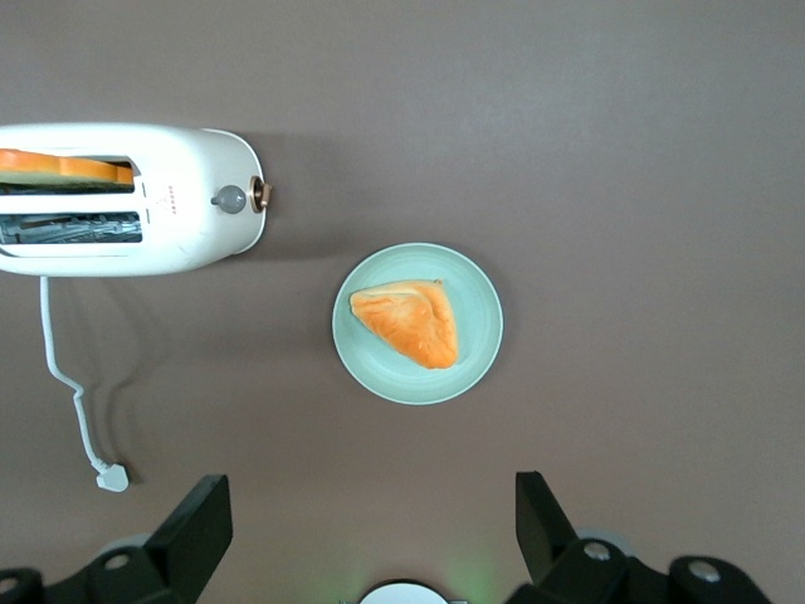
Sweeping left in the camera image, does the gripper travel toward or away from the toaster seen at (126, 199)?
toward

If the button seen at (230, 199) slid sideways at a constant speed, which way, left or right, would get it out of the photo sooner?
left

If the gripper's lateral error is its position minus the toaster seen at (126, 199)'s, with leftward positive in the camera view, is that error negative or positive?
negative

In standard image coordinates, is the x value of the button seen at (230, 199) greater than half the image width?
no

